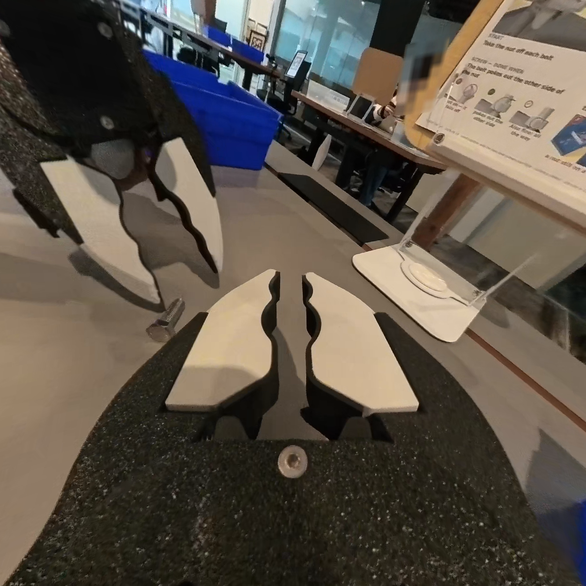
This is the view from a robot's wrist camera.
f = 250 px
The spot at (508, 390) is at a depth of 26.6 cm.
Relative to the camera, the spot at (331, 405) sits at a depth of 6.9 cm.
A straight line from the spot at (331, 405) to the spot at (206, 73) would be 65.8 cm long.
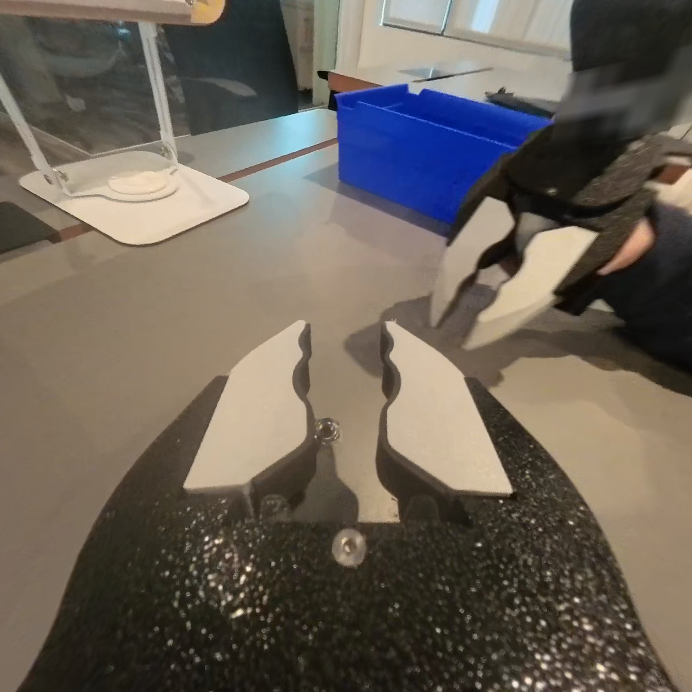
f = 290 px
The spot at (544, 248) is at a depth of 17.1 cm.
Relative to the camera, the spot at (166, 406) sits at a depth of 18.8 cm.
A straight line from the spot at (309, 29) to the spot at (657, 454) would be 467.5 cm long.
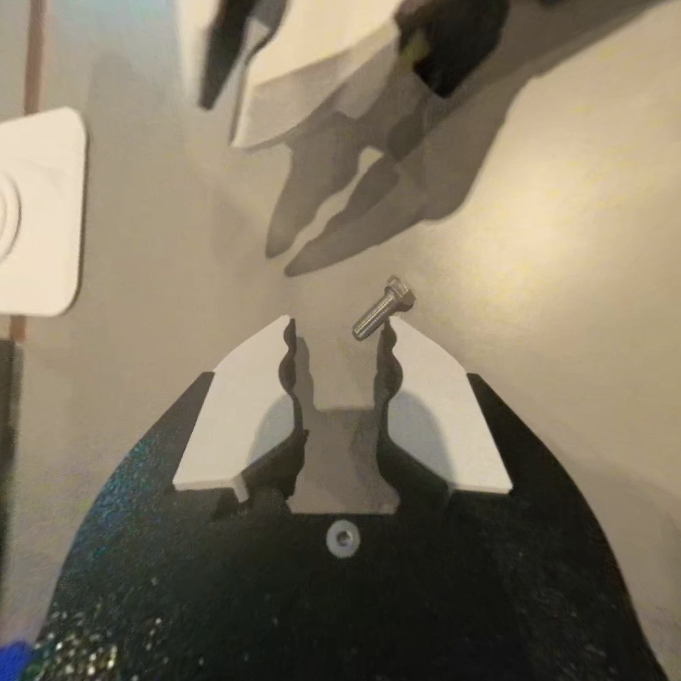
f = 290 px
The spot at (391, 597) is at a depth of 4.3 cm.
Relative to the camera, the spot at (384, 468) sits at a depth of 7.6 cm.
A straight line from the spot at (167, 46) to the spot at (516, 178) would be 25.9 cm long.
